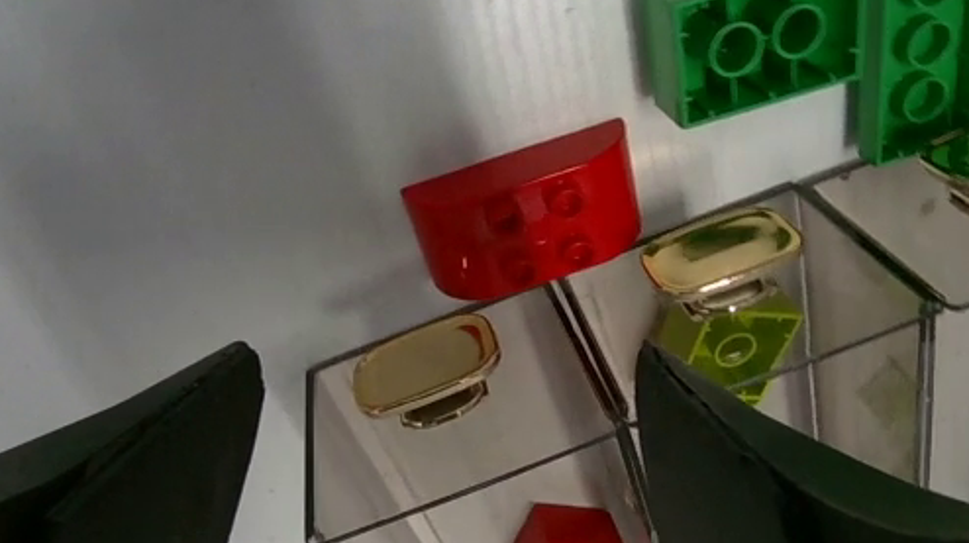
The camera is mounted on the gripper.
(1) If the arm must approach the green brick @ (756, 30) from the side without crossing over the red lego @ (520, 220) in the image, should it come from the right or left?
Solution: right
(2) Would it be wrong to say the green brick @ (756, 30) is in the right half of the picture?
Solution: no
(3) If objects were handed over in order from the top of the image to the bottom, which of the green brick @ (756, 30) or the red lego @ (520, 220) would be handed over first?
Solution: the green brick
